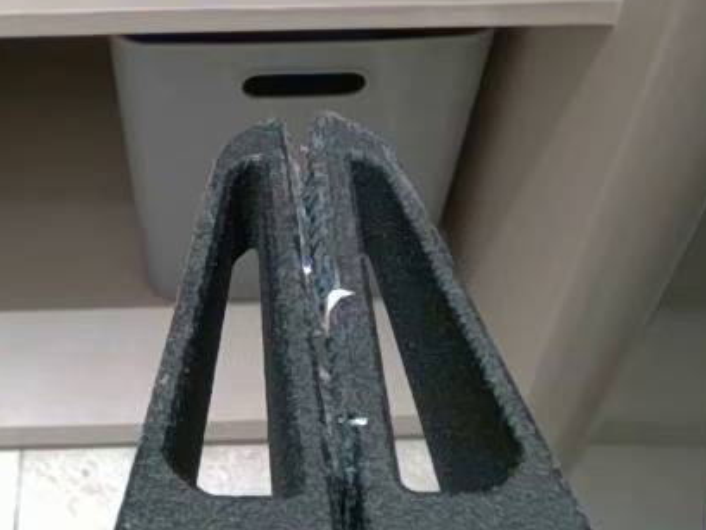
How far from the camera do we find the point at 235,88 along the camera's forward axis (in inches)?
28.30

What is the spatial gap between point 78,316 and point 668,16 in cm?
54.6

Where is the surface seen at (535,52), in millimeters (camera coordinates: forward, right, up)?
(712, 110, 132)

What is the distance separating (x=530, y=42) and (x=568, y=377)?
8.47 inches

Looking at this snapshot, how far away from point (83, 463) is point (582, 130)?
0.463 meters

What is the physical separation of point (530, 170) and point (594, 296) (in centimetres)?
9.8

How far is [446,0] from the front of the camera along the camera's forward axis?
1.875ft

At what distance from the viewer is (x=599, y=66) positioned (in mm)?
617

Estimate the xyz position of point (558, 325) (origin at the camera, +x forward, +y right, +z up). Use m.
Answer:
(0.718, 0.122, -0.035)

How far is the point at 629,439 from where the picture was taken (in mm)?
601

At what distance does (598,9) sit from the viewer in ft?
1.915

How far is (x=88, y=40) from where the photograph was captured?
1.081m

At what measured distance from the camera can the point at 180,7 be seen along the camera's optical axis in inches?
21.66

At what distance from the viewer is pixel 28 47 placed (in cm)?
107.3

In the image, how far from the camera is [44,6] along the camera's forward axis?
54.3 cm

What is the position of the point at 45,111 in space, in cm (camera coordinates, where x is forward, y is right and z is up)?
(102.7, -29.0, 14.4)
